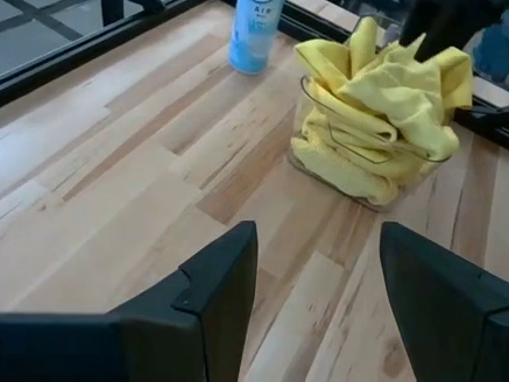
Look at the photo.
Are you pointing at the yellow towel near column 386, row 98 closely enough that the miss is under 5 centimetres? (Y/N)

N

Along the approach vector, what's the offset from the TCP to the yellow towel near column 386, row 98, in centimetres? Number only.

28.6

